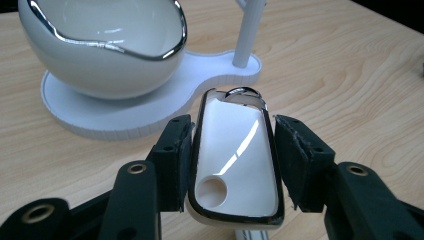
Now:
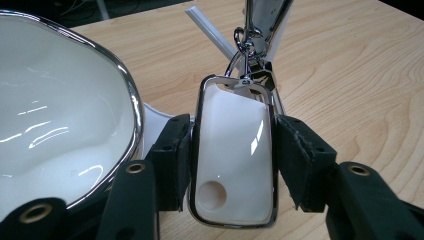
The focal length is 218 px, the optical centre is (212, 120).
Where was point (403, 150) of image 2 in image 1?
[354, 87]
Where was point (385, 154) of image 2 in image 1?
[341, 88]
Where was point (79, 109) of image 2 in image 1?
[139, 34]
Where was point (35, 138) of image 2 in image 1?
hidden
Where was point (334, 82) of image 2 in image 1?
[310, 47]
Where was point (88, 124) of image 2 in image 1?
[142, 46]
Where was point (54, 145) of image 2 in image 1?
hidden
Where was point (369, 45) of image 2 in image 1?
[339, 28]
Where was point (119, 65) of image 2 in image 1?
[176, 1]
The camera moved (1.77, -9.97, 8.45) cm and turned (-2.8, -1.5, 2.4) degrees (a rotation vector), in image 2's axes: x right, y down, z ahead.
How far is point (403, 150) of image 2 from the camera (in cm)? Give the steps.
In image 1: (354, 87)
Lens distortion: small
With the camera's turn undone = (354, 87) rotated by (2.8, 1.5, -2.4) degrees = (362, 69)
Parallax in y = 69 - 150 = -81 px
Pixels from centre = 69 - 120 = -51 px
Depth = (focal length * move down - pixels from centre * move ahead) / parallax = (218 * (-9.97) - (-51) * 8.45) / (-81) = (-2173.46 - (-430.95)) / (-81) = -1742.51 / (-81) = 21.5 cm
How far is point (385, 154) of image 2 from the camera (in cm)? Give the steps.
In image 1: (341, 88)
Lens distortion: small
With the camera's turn undone = (341, 88) rotated by (2.8, 1.5, -2.4) degrees = (348, 71)
Parallax in y = 71 - 154 = -83 px
Pixels from centre = 71 - 120 = -49 px
Depth = (focal length * move down - pixels from centre * move ahead) / parallax = (218 * (-9.97) - (-49) * 8.45) / (-83) = (-2173.46 - (-414.05)) / (-83) = -1759.41 / (-83) = 21.2 cm
